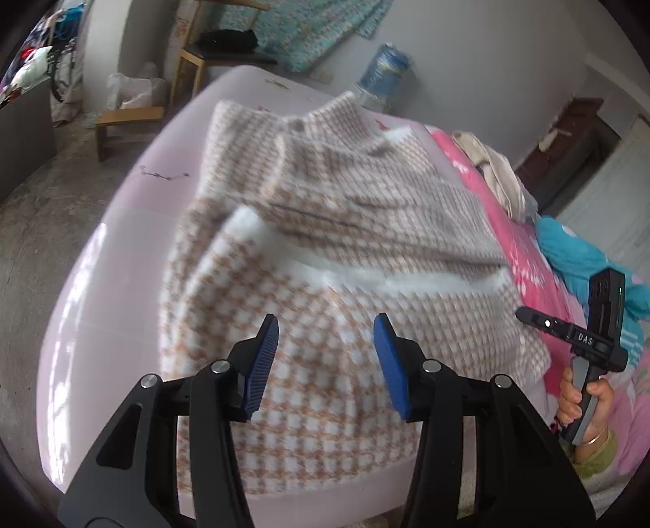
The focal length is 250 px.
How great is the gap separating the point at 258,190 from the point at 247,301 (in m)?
0.098

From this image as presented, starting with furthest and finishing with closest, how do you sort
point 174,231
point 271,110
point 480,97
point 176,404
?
point 480,97 → point 271,110 → point 174,231 → point 176,404

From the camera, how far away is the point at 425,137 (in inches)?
24.01

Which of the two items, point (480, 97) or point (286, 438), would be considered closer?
point (286, 438)

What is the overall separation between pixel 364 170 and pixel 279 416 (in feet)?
0.863

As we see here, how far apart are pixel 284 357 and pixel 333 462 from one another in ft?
0.267

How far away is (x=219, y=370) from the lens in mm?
73

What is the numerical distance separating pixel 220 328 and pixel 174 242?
0.279ft

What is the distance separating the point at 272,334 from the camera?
11.1 centimetres

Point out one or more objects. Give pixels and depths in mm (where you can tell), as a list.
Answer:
- bed [101, 284]
- checked garment [325, 252]: 208 mm

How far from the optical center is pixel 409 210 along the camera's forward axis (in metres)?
0.268

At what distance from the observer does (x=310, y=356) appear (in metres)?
0.157

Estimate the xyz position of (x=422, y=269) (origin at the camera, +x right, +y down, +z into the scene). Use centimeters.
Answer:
(9.9, 1.1, 24.6)

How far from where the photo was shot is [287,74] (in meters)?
1.346

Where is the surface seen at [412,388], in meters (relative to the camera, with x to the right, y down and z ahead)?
(0.028, 0.043, 0.071)

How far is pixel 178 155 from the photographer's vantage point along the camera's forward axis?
0.225m

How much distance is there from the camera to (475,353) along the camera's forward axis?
205 millimetres

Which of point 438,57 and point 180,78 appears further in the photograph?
point 438,57
